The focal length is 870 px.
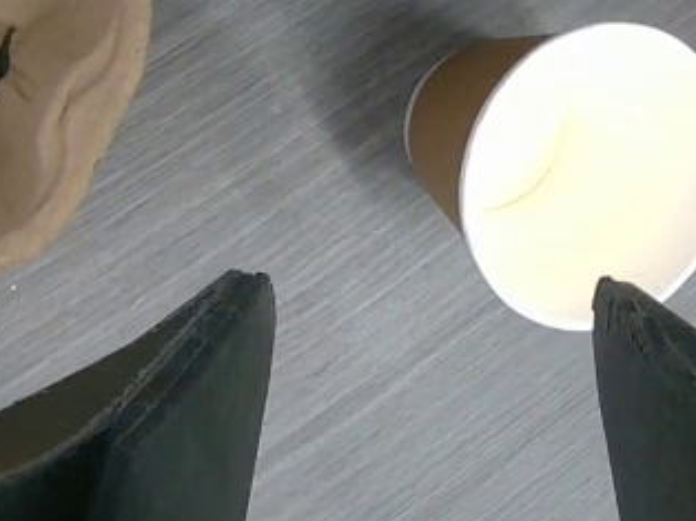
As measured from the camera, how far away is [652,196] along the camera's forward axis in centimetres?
27.0

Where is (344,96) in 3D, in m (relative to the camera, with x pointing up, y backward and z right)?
(0.058, -0.304, -0.001)

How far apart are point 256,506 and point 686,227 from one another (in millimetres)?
193

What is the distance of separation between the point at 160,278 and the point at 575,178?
0.150 metres

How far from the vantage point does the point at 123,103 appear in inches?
8.60

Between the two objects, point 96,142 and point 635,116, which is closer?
point 96,142

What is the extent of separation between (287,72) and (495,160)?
8.3cm

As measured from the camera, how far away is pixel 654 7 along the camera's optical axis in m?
0.323

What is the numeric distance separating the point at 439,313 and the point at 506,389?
0.047 m

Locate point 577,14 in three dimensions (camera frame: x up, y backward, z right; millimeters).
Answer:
(93, -316, 87)

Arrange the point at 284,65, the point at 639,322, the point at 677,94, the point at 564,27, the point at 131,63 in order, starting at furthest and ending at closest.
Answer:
the point at 564,27
the point at 284,65
the point at 677,94
the point at 131,63
the point at 639,322

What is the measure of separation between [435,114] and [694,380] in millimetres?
190

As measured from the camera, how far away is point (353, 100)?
12.01 inches

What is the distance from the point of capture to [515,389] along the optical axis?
360 mm

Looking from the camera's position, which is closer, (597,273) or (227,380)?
(227,380)

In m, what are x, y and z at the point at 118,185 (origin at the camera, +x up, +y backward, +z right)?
(0.025, -0.295, -0.074)

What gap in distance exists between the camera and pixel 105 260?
30.1 cm

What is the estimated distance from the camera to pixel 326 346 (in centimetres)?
33.2

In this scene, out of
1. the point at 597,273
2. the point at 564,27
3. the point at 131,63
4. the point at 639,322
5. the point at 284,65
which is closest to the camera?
the point at 639,322

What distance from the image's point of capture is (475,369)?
35.1 centimetres

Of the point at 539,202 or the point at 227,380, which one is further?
the point at 539,202

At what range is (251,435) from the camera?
0.454ft

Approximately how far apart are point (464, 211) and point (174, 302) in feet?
0.416
